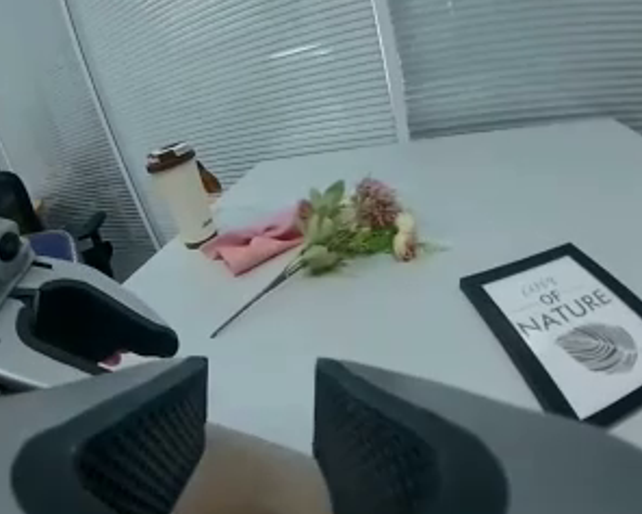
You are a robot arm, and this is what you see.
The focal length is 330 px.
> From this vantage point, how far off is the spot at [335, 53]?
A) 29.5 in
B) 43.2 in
A)
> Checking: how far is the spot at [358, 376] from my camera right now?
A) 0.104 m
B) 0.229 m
A)
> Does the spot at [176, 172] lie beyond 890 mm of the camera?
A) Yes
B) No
B)
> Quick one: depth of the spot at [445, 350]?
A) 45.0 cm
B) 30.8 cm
B)
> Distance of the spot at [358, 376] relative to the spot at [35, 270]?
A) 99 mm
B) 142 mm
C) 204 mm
C)
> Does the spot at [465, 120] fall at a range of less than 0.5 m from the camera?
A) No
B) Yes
A)
